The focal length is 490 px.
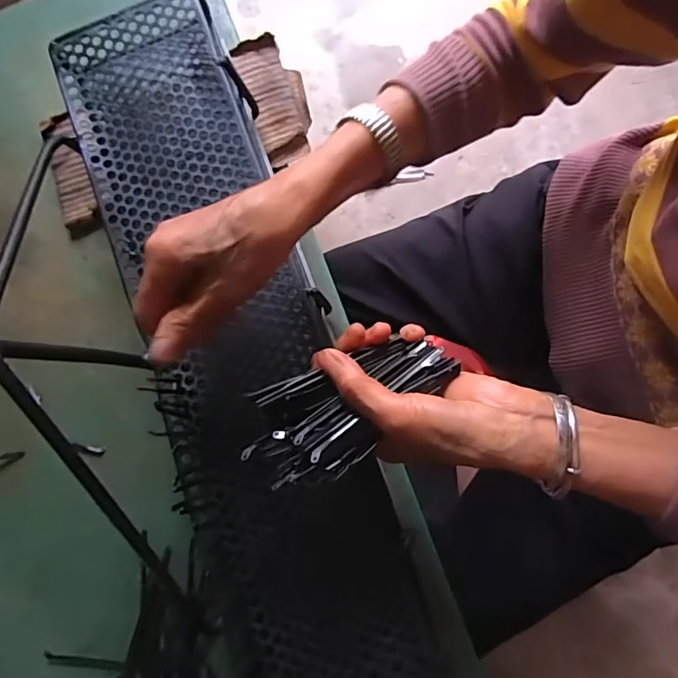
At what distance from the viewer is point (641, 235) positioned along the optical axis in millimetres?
297

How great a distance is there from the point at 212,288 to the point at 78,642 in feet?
1.25

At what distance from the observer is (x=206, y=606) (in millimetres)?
367

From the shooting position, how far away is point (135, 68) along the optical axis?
456 millimetres

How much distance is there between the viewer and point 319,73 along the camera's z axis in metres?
1.19

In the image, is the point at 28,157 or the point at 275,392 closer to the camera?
the point at 275,392

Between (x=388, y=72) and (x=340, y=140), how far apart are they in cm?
95.1

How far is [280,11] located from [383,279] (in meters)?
1.04

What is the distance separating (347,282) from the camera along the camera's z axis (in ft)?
1.88

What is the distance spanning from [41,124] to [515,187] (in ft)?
1.68

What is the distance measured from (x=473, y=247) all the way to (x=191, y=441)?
336 mm

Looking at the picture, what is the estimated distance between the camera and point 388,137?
324 millimetres

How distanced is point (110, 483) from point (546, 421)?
0.40 meters

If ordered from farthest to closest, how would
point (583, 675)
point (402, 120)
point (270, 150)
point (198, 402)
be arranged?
point (583, 675) → point (270, 150) → point (198, 402) → point (402, 120)

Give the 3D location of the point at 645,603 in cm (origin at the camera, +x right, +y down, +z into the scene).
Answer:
(60.5, 52.2, 92.2)

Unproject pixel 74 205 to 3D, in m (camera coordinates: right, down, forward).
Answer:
(-0.273, -0.138, 0.529)

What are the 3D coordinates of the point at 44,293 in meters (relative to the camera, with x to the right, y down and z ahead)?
(-0.294, -0.046, 0.512)

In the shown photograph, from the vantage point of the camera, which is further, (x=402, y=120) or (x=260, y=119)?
(x=260, y=119)

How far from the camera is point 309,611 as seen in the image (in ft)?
1.22

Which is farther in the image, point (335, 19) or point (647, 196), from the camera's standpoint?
point (335, 19)

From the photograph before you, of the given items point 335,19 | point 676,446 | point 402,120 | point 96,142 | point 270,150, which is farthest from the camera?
point 335,19

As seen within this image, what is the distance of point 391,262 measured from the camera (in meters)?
0.55

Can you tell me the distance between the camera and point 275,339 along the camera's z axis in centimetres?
40.6
